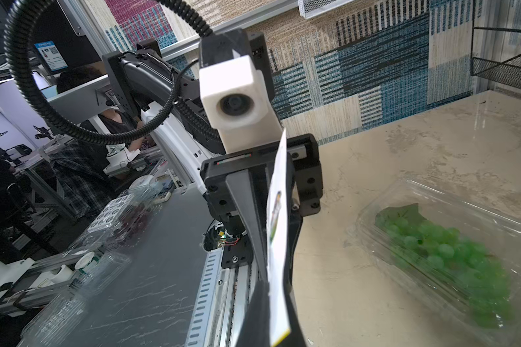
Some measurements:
Operator: Compared with the jaws, is the green-grape fruit box at column 453, row 257 on the left or the right?
(A) left
(B) right
Robot: B
Operator: What's the distance from my viewpoint to the green-grape fruit box at column 453, row 257?
(A) 43.0cm
(B) 86.9cm
(C) 30.3cm
(D) 61.2cm
Robot: C
